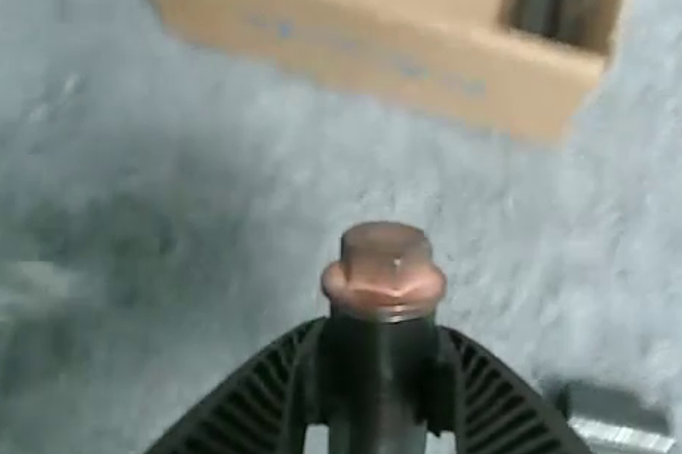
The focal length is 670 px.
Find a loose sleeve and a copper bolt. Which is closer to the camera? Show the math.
Loose sleeve: pixel (616, 417), depth ≈ 21.1 cm
Copper bolt: pixel (384, 275), depth ≈ 10.8 cm
Depths: 10.8 < 21.1
Closer to the camera: copper bolt
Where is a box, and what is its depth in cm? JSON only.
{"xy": [372, 43], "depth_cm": 22.1}
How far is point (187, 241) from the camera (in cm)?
22.6
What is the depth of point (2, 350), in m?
0.21
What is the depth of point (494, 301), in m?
0.23
